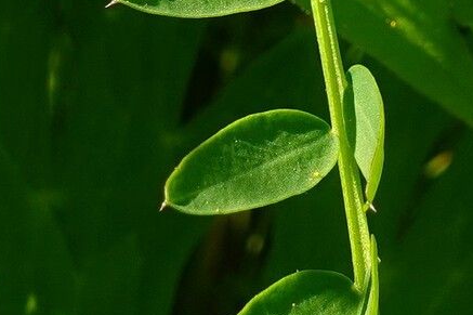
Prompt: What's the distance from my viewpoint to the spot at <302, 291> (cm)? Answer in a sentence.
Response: Its depth is about 17.7 centimetres.

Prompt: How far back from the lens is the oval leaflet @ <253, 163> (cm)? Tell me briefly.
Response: 17.8 centimetres or so.

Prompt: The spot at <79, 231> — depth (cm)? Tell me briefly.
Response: 23.7 centimetres.

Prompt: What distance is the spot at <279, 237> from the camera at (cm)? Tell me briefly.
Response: 25.3 centimetres or so.

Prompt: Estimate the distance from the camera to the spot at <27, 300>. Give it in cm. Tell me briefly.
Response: About 23.0 centimetres.

